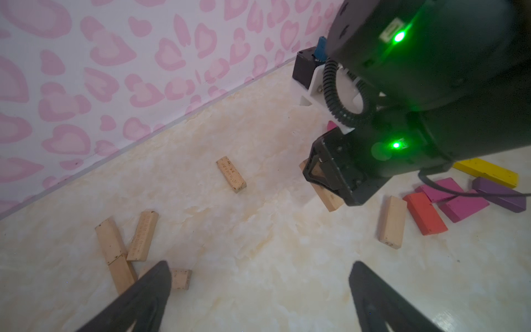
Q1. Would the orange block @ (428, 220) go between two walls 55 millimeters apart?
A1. yes

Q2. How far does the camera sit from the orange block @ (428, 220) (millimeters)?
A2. Roughly 286 millimeters.

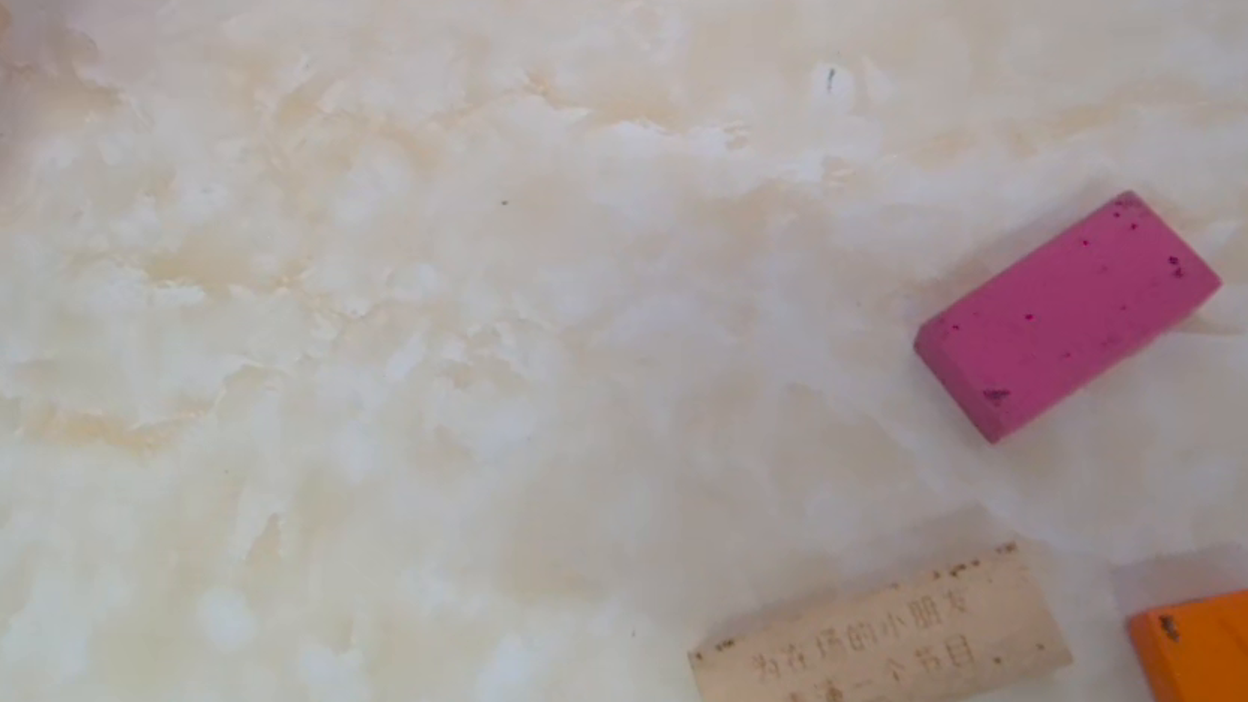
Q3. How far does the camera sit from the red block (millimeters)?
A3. Roughly 236 millimeters.

